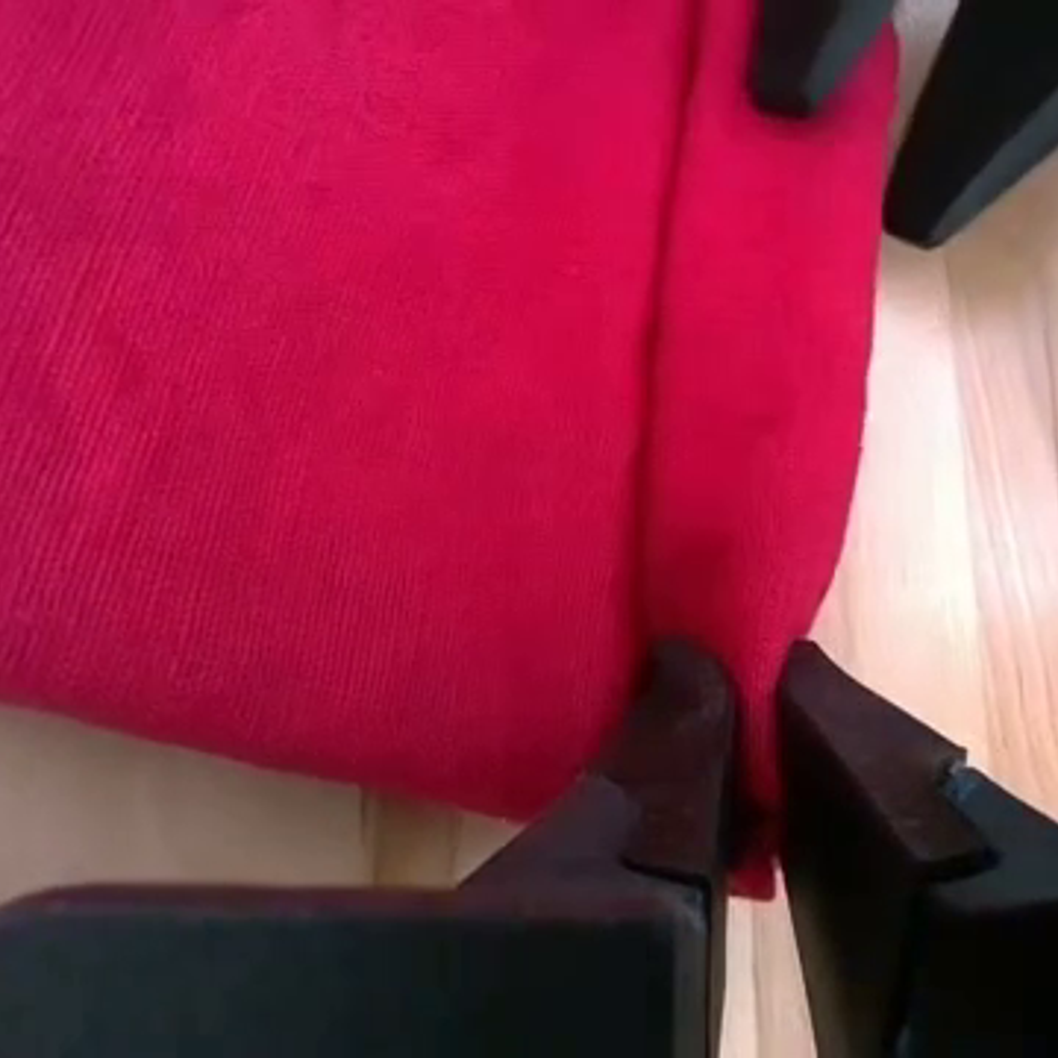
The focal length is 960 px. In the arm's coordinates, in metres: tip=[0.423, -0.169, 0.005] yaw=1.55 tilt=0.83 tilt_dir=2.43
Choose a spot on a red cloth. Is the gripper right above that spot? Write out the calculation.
Red cloth: pixel (289, 324)
Going straight down, the gripper lands at: (721, 708)
Offset right in the image ≈ -0.054 m
Offset up in the image ≈ 0.034 m
Image right, in the arm's axes = (cos(yaw), sin(yaw)) = (cos(1.55), sin(1.55)) = (0.021, 1.000)
Image up, in the arm's axes = (-sin(yaw), cos(yaw)) = (-1.000, 0.021)
Move = offset right × image right + offset up × image up = -0.054 × (0.021, 1.000) + 0.034 × (-1.000, 0.021) = (-0.035, -0.053) m
New position = tip + move = (0.423, -0.169) + (-0.035, -0.053) = (0.388, -0.222) m
Length of the move = √((-0.035)² + (-0.053)²) = 0.064 m
Lined up (within 0.02 m)? 0.064 ≥ 0.02, so no
